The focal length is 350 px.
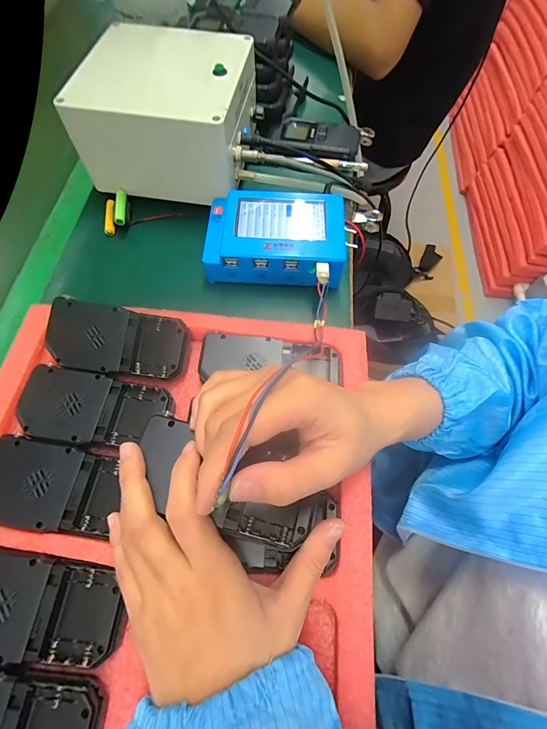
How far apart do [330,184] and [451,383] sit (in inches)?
10.47

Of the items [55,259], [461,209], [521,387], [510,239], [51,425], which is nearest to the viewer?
[51,425]

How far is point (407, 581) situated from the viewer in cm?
33.7

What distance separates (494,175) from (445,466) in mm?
1415

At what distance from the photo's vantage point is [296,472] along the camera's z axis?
173 mm

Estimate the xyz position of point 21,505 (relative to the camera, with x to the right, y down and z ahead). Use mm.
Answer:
(-174, 97, 242)

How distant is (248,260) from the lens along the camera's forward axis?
33.8 centimetres

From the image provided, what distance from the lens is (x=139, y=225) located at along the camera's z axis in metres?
0.400

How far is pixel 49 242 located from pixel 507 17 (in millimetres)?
1866

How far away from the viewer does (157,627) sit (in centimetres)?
19.0

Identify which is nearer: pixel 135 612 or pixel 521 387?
pixel 135 612

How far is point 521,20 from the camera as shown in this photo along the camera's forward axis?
1216mm

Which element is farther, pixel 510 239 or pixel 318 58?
pixel 510 239

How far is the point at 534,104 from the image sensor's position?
1131 mm

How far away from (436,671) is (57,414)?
1.141 ft

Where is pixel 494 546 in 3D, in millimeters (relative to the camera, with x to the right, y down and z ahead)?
(147, 121, 233)

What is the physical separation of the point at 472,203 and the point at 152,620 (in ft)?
5.377

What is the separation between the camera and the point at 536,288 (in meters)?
1.151

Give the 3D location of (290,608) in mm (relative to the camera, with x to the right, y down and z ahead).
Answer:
(9, 133, 191)

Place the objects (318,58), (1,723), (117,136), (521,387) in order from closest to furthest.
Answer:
(1,723) < (521,387) < (117,136) < (318,58)

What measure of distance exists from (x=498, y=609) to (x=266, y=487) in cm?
20.0

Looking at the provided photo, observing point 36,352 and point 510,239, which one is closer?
point 36,352

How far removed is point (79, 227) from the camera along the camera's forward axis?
0.391 m
